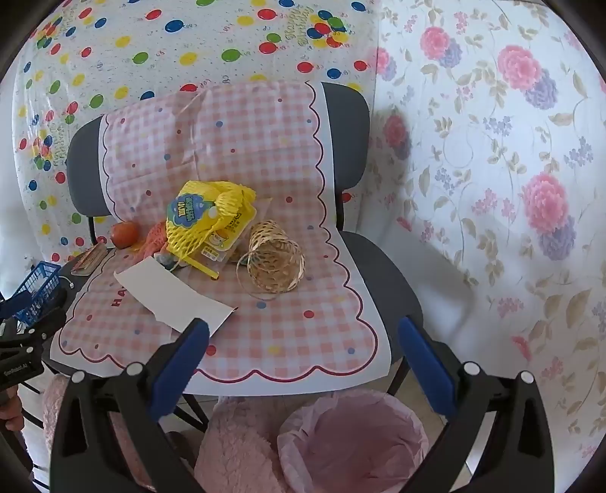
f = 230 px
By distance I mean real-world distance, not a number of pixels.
What is the direct line distance between pixel (x=219, y=382) and pixel (x=447, y=250)? A rough figure will do.
22 in
What is the direct line distance between pixel (x=463, y=90) and pixel (x=498, y=243)? A rough figure will do.
14 in
What is the direct line distance between pixel (x=184, y=93) and pixel (x=337, y=423)? A rough figure will do.
32 in
Depth reading at pixel (x=463, y=90)? A rough figure will do.
13 in
